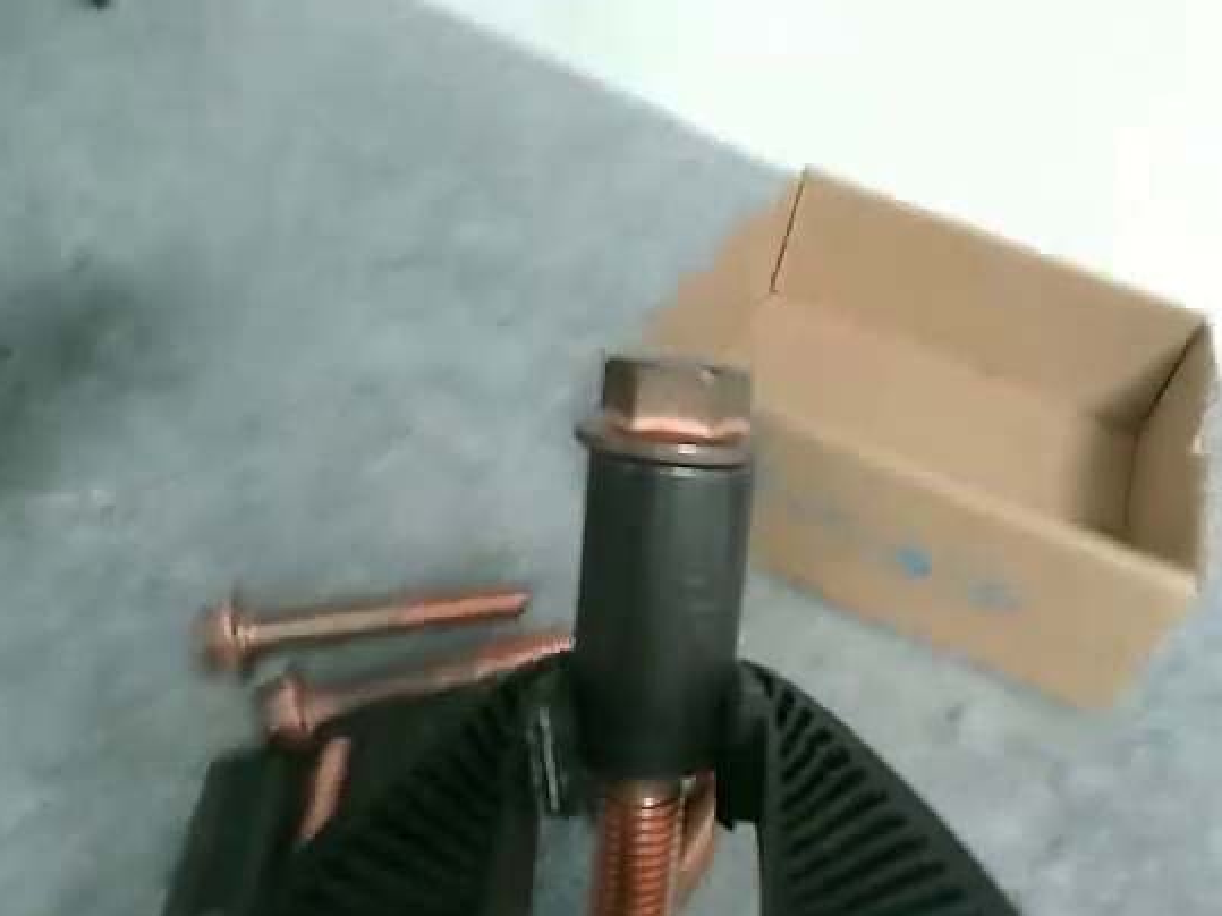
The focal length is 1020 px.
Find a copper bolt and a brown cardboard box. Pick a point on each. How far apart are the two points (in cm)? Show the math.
Copper bolt: at (674, 400), depth ≈ 10.2 cm
Brown cardboard box: at (951, 558), depth ≈ 24.9 cm
Difference across the image ≈ 6.8 cm
Depth difference = 24.9 - 10.2 = 14.7 cm
Distance = √(difference across the image² + depth difference²) = √(6.8² + 14.7²) = 16.2 cm
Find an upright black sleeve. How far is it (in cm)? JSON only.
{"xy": [663, 604], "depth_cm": 10.5}
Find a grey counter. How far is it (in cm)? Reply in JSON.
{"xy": [225, 286], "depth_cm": 33.1}
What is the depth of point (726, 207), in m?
0.444
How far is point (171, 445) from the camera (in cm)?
27.6
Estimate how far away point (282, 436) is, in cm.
28.6
